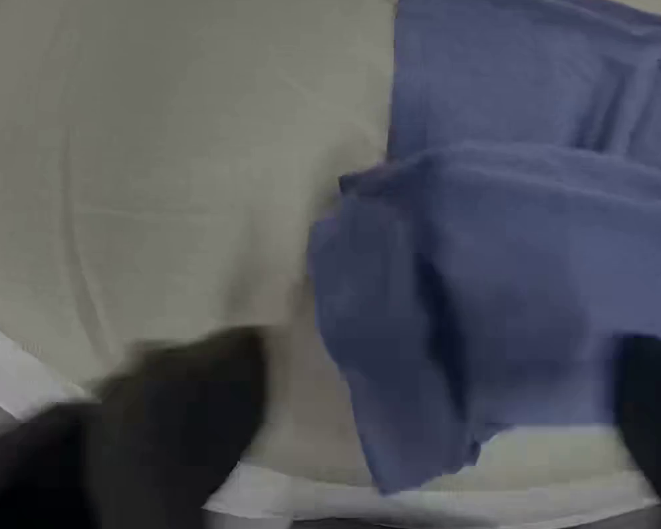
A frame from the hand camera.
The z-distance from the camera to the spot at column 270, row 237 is 0.181 m.
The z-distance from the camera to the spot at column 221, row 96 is 0.205 m.
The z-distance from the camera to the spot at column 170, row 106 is 0.207 m.
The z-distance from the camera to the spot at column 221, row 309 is 0.175 m.
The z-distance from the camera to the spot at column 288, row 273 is 0.177 m.
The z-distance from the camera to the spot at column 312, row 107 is 0.197 m.
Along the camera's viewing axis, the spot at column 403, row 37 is 0.206 m out.
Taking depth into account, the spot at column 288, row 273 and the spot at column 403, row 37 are 0.162 m apart.
